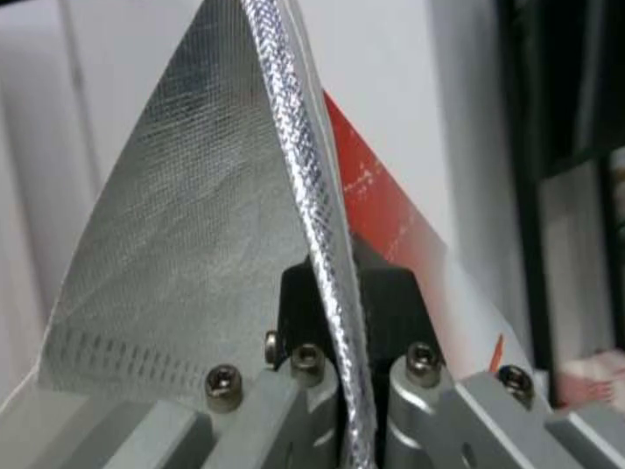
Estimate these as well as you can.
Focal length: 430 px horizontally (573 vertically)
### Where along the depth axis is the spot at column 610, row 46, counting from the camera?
94.5 centimeters

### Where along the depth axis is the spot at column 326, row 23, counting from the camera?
104.1 centimeters

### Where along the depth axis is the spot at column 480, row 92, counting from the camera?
92.8 centimeters

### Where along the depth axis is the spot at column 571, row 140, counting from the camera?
88.5 centimeters

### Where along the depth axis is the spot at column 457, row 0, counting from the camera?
89.5 centimeters

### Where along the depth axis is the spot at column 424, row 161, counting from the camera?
88.9 centimeters

